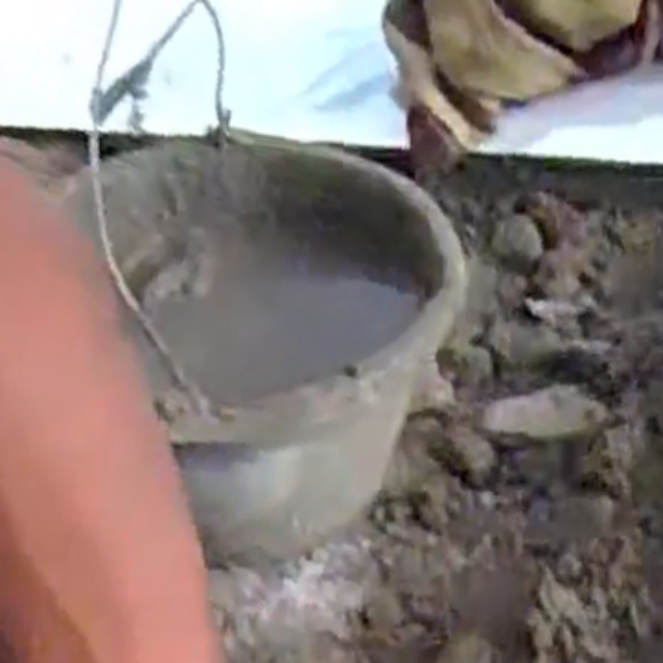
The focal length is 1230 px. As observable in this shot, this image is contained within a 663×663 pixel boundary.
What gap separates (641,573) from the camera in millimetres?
601

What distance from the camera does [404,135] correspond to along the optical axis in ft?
2.811

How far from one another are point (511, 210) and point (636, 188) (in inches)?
3.45

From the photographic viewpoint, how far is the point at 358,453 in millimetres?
619

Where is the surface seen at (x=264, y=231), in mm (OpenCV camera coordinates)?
(-36, -55, 699)

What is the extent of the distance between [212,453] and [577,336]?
30.0 cm

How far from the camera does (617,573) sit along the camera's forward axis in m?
0.601

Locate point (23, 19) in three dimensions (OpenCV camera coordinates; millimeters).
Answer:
(-314, -323, 1356)

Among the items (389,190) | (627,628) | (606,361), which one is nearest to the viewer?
(627,628)

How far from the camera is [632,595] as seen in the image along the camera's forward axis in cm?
58.8

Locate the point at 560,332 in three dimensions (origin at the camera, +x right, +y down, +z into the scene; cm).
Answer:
(14.7, 0.0, 78.5)

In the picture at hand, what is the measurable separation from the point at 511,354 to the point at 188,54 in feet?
1.186

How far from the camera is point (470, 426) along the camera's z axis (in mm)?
745

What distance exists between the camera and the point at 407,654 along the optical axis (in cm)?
62.2

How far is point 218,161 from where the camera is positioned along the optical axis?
692 mm

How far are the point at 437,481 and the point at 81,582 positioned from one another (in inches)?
16.66

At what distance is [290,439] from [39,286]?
0.851 feet

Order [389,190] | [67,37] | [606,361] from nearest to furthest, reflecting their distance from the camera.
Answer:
[389,190], [606,361], [67,37]

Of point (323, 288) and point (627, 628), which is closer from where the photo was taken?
point (627, 628)

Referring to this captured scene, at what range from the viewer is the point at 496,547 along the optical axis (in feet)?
2.150

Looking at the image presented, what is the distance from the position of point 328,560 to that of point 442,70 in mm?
363

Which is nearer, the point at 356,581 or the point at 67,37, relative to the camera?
the point at 356,581
